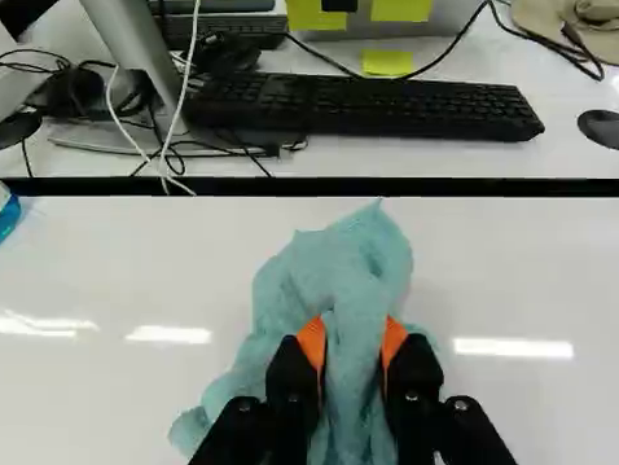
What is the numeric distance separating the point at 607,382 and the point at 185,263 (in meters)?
0.375

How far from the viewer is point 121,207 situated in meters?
0.372

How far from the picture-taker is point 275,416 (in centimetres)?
11.5

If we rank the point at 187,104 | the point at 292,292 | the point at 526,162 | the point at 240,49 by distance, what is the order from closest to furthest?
the point at 292,292
the point at 526,162
the point at 187,104
the point at 240,49

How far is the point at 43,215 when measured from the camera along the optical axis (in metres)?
0.374

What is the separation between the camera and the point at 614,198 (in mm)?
309

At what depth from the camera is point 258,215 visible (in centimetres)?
34.5

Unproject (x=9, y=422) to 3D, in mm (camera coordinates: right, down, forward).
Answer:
(-219, 139, 230)

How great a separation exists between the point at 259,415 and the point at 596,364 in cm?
26.4

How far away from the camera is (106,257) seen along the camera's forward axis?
0.327 m

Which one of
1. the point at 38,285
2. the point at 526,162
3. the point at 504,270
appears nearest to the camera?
the point at 504,270

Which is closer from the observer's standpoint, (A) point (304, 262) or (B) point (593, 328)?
(A) point (304, 262)

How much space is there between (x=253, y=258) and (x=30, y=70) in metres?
0.443

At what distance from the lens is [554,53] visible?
51.4cm

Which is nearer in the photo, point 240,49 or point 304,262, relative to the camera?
point 304,262

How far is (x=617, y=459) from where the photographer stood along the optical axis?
0.531ft

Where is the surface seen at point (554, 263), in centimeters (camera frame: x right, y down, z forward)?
(23.5, 2.8, 26.7)

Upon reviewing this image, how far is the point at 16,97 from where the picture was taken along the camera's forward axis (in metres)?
0.496

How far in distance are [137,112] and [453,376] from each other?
1.421 ft

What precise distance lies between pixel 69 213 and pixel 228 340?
24.9 centimetres

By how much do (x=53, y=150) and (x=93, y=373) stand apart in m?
0.327

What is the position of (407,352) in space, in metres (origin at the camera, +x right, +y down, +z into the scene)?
(0.044, 0.054, 0.130)

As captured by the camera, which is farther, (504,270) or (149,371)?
(504,270)
